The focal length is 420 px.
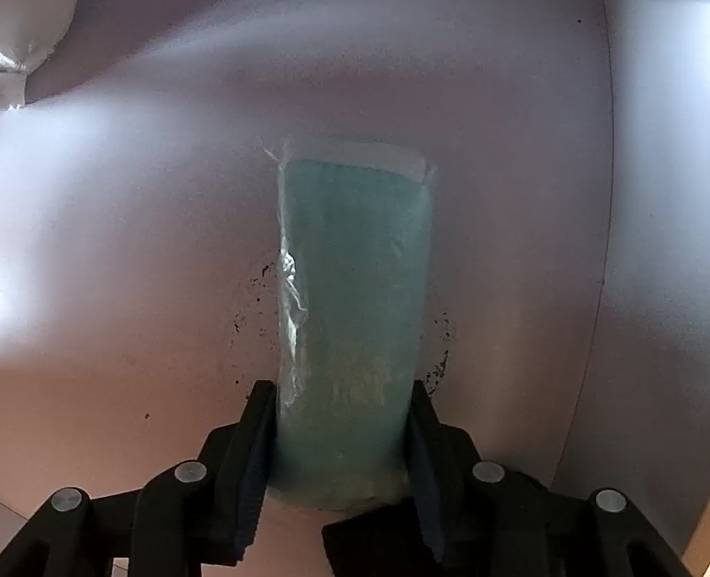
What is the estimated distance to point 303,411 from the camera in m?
0.10

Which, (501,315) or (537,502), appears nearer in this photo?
(537,502)

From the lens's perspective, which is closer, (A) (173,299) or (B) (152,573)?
(B) (152,573)

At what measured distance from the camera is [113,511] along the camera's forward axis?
2.55 inches

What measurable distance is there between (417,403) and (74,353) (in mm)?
128

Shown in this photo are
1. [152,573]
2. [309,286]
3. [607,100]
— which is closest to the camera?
[152,573]

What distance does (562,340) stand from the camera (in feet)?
0.42

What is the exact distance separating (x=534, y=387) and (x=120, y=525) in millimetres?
124

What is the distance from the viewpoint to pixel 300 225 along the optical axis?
8.9cm

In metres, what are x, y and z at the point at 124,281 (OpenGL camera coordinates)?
(-0.082, 0.002, -0.135)

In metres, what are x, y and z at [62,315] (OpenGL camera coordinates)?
(-0.114, -0.012, -0.136)

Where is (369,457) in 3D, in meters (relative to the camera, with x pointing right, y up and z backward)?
(0.004, -0.043, -0.101)

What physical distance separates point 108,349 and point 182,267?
0.145ft

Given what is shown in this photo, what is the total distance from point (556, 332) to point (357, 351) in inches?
2.90

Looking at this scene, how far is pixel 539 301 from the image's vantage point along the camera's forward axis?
0.422 feet

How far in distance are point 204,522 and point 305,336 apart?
0.152ft

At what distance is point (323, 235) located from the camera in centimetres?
9.0

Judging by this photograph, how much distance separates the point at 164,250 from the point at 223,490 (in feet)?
0.29

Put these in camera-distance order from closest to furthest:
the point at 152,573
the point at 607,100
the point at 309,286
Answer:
the point at 152,573 → the point at 309,286 → the point at 607,100

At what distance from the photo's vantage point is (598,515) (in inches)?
2.46

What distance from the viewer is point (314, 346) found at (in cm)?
9.5

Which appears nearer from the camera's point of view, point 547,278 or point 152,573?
point 152,573

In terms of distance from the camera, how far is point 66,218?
0.14 meters
